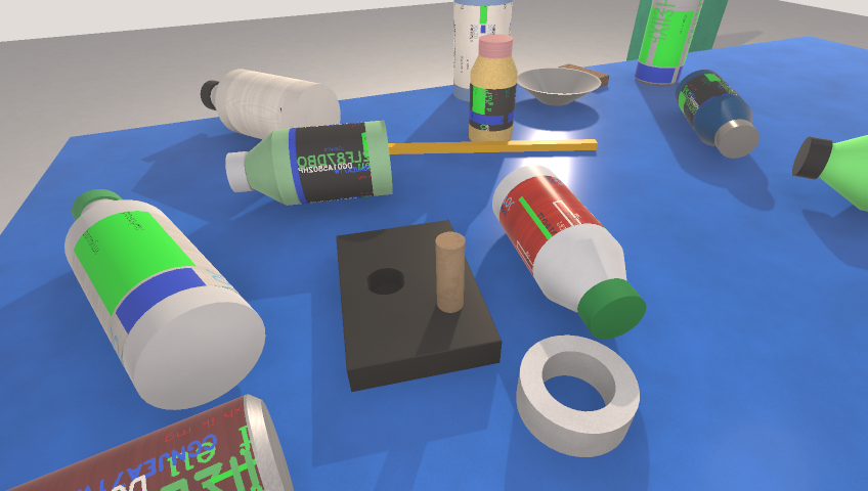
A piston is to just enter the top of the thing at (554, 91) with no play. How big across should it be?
~9.1 cm
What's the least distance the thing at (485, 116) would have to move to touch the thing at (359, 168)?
~9.9 cm
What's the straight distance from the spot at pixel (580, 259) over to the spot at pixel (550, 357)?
~5.4 cm
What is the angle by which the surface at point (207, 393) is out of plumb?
~0°
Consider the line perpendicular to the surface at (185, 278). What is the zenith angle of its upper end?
~19°
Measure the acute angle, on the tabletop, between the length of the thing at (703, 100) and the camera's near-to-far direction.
~12°
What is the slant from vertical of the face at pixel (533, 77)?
~52°
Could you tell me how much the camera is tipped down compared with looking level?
~38°
